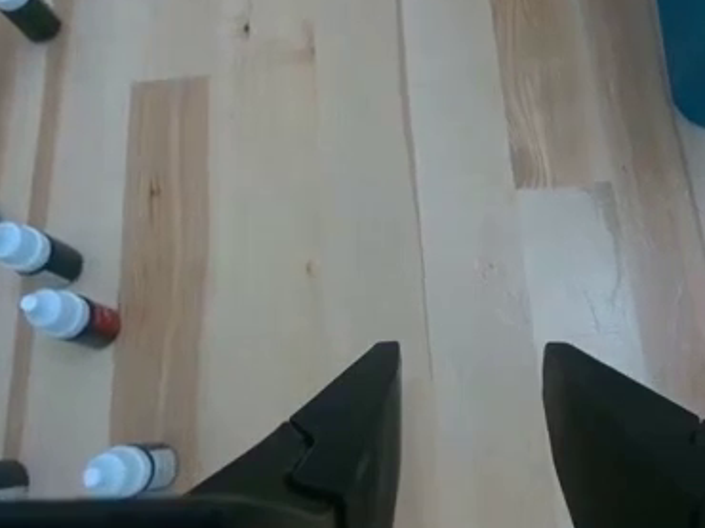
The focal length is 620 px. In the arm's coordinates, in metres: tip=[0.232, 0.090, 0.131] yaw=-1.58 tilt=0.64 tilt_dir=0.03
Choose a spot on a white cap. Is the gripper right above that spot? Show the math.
White cap: pixel (54, 309)
Going straight down, the gripper lands at: (451, 406)
Error right in the picture ≈ -0.145 m
Error up in the picture ≈ 0.033 m
Picture right, in the arm's axes = (cos(yaw), sin(yaw)) = (cos(-1.58), sin(-1.58)) = (-0.009, -1.000)
Picture up, in the arm's axes = (-sin(yaw), cos(yaw)) = (1.000, -0.009)
Move = error right × picture right + error up × picture up = -0.145 × (-0.009, -1.000) + 0.033 × (1.000, -0.009) = (0.034, 0.145) m
Goal = tip + move = (0.232, 0.090) + (0.034, 0.145) = (0.266, 0.235) m
Length of the move = √(0.034² + 0.145²) = 0.149 m
Lined up (within 0.02 m)? 0.149 ≥ 0.02, so no
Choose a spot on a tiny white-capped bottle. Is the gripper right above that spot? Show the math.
Tiny white-capped bottle: pixel (134, 467)
Going straight down, the gripper lands at: (451, 406)
Error right in the picture ≈ -0.112 m
Error up in the picture ≈ -0.023 m
Picture right, in the arm's axes = (cos(yaw), sin(yaw)) = (cos(-1.58), sin(-1.58)) = (-0.009, -1.000)
Picture up, in the arm's axes = (-sin(yaw), cos(yaw)) = (1.000, -0.009)
Move = error right × picture right + error up × picture up = -0.112 × (-0.009, -1.000) + (-0.023) × (1.000, -0.009) = (-0.022, 0.112) m
Goal = tip + move = (0.232, 0.090) + (-0.022, 0.112) = (0.210, 0.202) m
Length of the move = √((-0.022)² + 0.112²) = 0.114 m
Lined up (within 0.02 m)? 0.114 ≥ 0.02, so no
